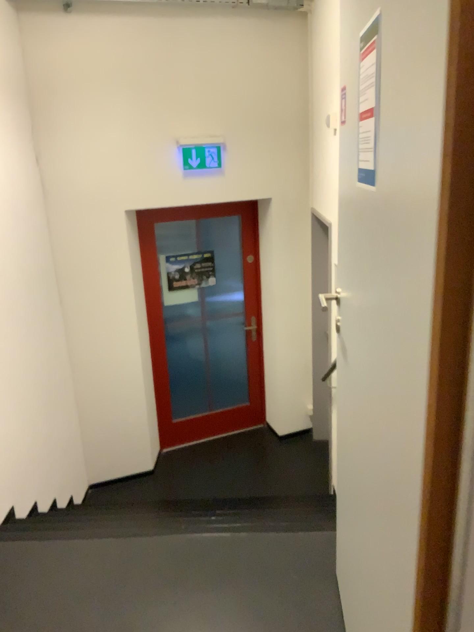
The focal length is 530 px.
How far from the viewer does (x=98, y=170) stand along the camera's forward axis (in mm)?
3553

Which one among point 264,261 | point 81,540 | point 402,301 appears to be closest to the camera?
point 402,301

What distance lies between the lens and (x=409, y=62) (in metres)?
0.72

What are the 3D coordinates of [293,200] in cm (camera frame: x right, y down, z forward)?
(45, -85, 413)

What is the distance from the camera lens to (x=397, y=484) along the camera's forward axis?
84 cm

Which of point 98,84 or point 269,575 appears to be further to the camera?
point 98,84

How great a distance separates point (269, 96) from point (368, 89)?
3119 millimetres

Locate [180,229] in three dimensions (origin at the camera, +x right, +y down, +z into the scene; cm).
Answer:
(-45, -64, 425)

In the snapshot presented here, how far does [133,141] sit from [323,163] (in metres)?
1.29

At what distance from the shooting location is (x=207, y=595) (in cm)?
179

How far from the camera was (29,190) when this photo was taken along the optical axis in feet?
10.4

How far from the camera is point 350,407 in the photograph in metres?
1.33

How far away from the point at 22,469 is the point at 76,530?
0.69 metres

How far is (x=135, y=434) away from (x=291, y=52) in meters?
3.12

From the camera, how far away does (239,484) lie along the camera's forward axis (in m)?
4.07

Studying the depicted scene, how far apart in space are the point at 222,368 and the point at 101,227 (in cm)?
170

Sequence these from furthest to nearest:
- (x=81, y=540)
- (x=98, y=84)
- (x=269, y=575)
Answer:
1. (x=98, y=84)
2. (x=81, y=540)
3. (x=269, y=575)

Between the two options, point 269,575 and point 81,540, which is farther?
point 81,540

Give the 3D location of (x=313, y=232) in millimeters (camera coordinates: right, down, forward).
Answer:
(618, -613, 4219)

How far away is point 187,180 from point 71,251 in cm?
96

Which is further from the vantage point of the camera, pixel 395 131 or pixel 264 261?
pixel 264 261

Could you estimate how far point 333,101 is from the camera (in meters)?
2.94

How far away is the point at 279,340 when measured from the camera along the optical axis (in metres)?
4.39
